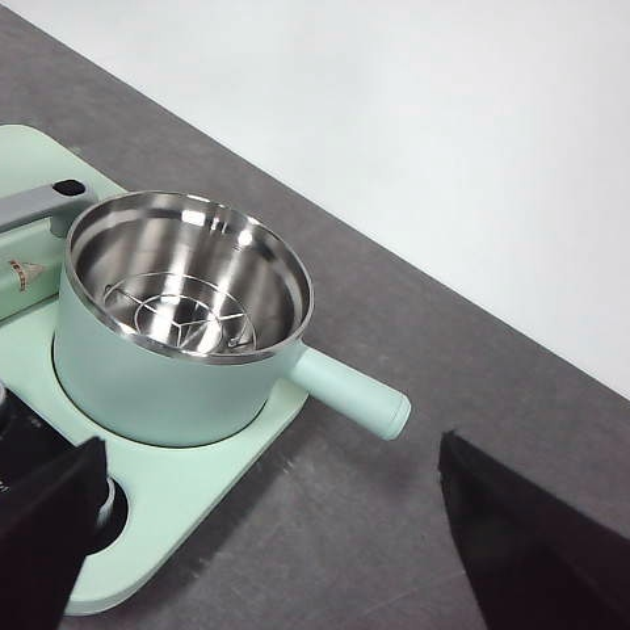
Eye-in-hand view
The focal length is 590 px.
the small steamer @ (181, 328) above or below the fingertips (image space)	above
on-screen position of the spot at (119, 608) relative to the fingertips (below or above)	below
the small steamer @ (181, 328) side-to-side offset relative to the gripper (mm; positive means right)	-62
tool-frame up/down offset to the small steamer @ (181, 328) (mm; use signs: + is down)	82
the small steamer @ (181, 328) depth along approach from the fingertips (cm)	26.3
